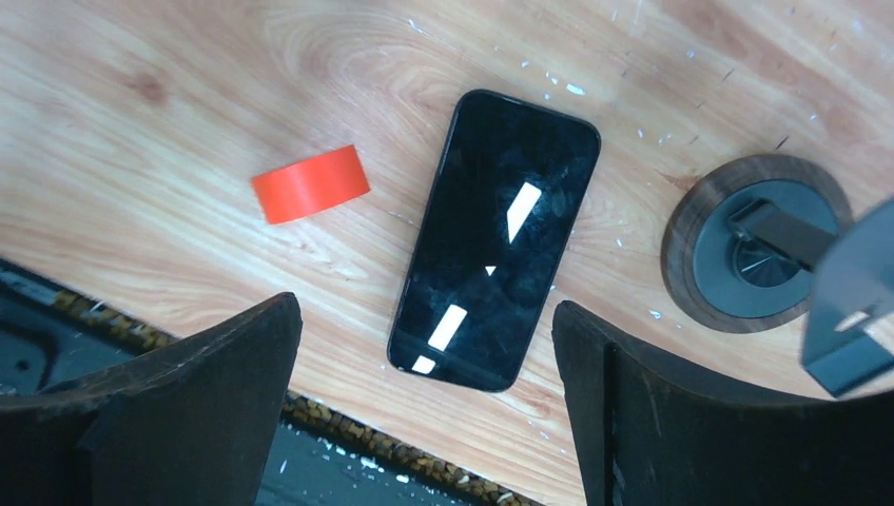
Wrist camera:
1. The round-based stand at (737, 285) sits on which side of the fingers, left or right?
right
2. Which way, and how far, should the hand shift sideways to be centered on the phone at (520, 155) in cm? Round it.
4cm right
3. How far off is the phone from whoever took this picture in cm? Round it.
21cm
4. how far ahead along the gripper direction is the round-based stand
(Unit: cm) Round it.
5cm
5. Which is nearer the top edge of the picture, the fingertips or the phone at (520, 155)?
the phone at (520, 155)
